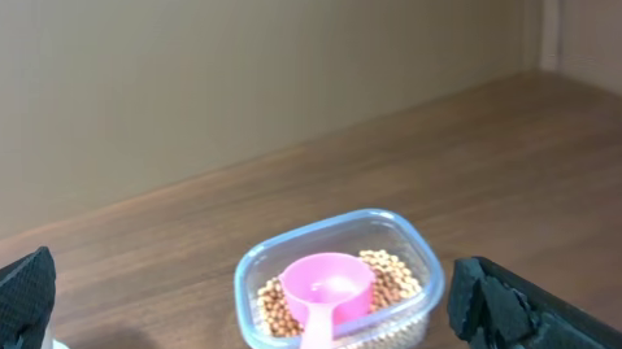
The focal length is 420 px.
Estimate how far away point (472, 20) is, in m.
0.664
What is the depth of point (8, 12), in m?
0.545
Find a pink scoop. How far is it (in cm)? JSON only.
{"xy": [329, 279], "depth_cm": 37.2}
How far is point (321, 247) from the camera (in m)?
0.390
